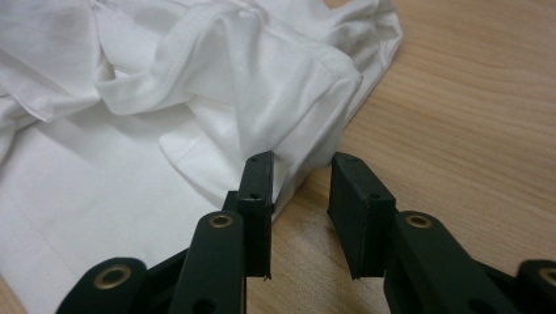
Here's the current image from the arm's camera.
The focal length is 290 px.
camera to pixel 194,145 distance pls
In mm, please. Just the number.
143
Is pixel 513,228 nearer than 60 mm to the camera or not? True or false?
False.
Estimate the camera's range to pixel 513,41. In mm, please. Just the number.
160
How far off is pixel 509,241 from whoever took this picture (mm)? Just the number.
107
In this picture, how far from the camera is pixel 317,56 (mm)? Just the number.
109
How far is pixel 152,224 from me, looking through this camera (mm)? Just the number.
128
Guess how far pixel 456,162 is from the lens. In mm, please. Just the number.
126
